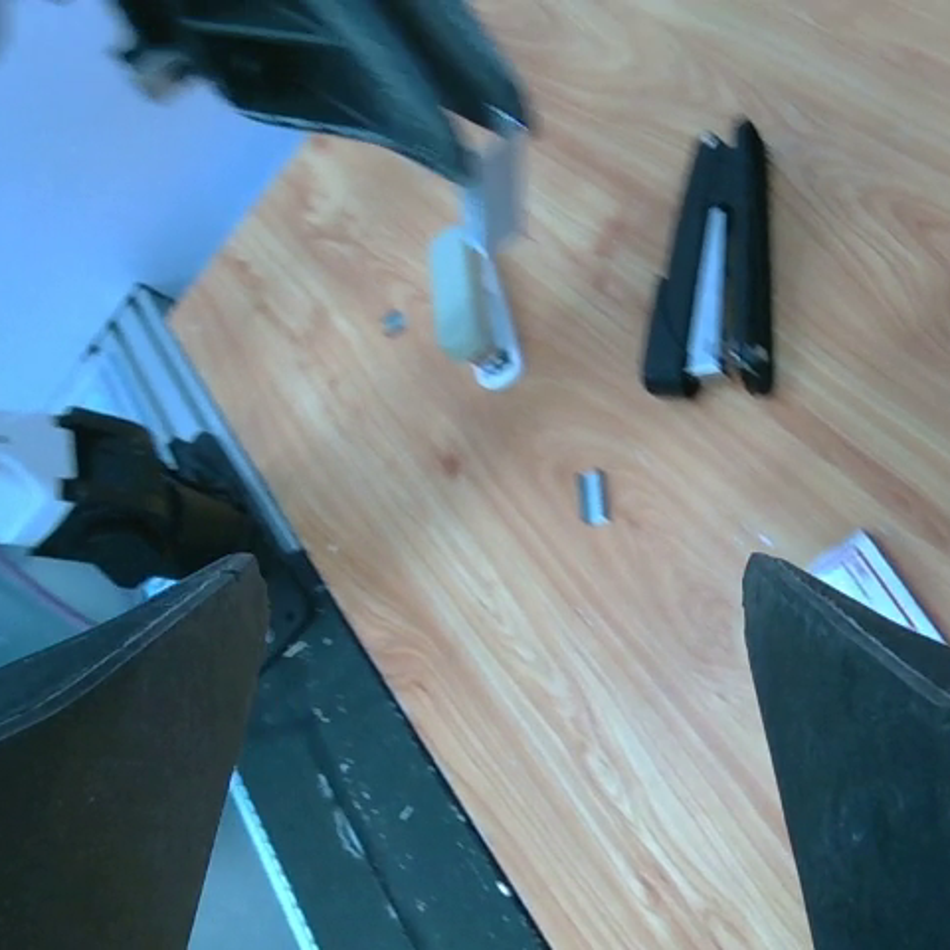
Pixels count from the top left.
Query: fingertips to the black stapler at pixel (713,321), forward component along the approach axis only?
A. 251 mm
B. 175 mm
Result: A.
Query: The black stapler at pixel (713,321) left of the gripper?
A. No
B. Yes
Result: A.
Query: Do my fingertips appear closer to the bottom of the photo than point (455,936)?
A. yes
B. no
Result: B.
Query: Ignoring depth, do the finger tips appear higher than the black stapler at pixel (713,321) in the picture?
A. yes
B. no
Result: B.
